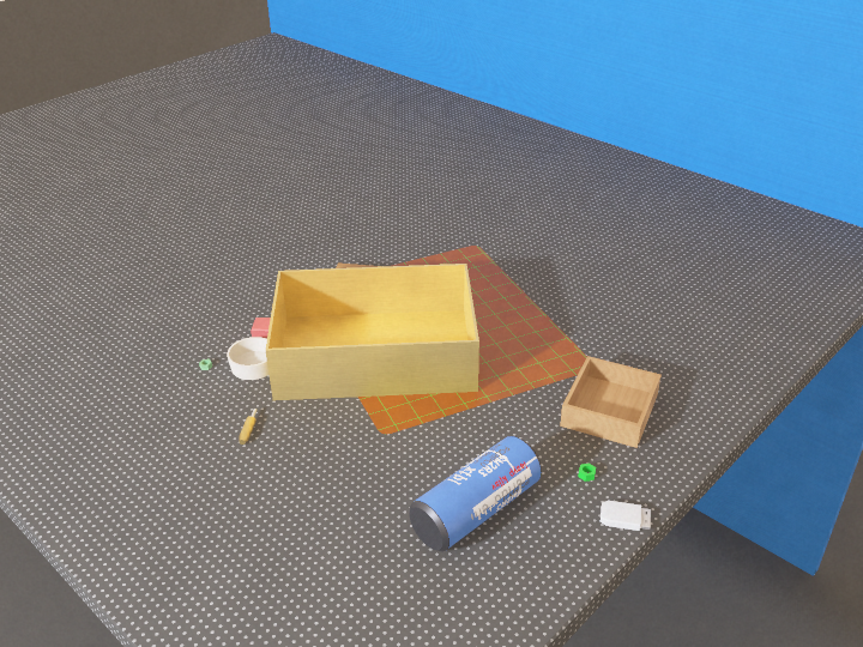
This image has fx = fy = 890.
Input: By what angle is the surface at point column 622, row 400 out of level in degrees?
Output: 0
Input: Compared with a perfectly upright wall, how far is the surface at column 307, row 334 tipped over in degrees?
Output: 90
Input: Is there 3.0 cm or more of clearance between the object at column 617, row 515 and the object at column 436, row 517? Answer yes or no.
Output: Yes
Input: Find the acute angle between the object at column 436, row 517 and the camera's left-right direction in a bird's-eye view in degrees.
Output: 43
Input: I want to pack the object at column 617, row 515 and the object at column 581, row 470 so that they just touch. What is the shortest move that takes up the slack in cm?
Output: 3.6
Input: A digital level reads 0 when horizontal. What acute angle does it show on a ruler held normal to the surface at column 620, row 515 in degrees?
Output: 88
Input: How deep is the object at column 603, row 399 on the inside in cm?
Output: 2.5
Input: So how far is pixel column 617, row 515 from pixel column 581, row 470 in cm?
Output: 6.7
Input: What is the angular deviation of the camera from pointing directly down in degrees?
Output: 54
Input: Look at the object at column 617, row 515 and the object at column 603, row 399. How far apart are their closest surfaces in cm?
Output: 8.8
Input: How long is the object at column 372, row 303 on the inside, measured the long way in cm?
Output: 22.7
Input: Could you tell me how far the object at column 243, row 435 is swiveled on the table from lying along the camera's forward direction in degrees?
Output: 7
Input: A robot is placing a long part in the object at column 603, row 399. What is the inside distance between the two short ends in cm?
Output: 8.6
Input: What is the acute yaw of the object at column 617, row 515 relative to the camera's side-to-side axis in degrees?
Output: 12
